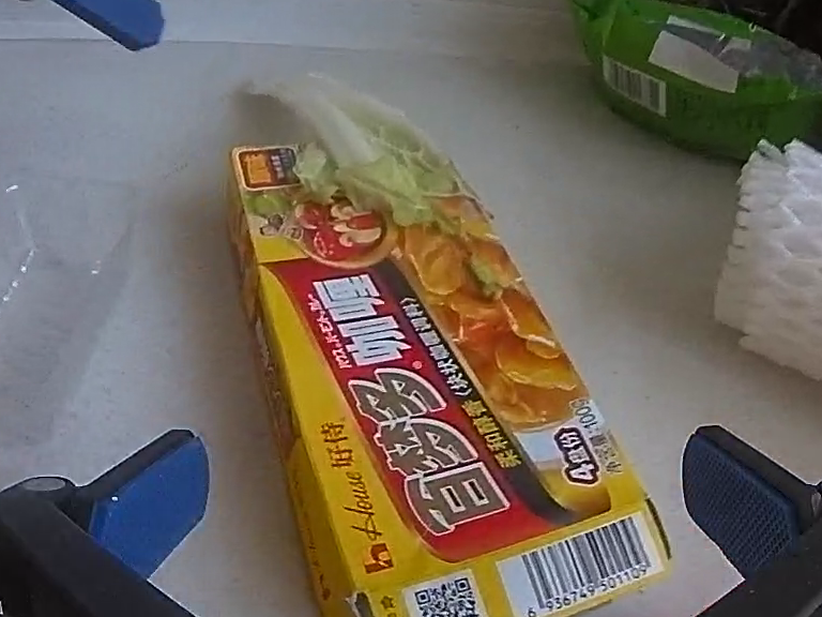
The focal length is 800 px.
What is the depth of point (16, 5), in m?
0.318
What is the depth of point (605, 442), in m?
0.188
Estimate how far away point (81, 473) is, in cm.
18.6
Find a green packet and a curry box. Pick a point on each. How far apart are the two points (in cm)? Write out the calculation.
Green packet: pixel (711, 83), depth ~ 28.4 cm
Curry box: pixel (467, 498), depth ~ 17.4 cm
Offset in the image plane ~ 15.0 cm
Depth offset = 28.4 - 17.4 = 11.0 cm
Straight-line distance = sqrt(offset in the image plane**2 + depth offset**2) = sqrt(15.0**2 + 11.0**2) = 18.6 cm
